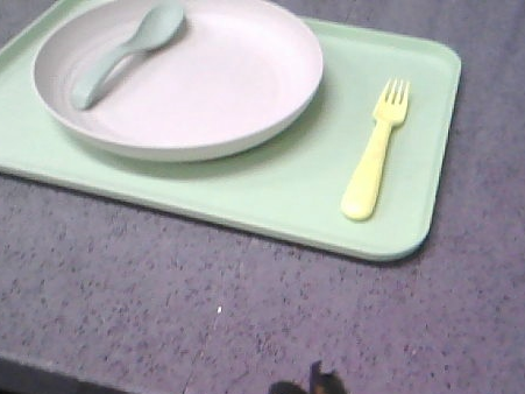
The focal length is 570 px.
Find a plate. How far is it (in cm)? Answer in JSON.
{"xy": [239, 70], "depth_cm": 49.5}
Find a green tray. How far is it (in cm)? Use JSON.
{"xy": [281, 189], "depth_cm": 40.6}
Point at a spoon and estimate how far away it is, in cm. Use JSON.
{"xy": [158, 26], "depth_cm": 50.9}
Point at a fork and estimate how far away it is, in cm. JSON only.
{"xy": [389, 113], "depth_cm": 46.4}
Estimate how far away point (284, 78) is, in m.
0.486
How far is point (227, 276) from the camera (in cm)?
35.6
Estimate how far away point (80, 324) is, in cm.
33.0
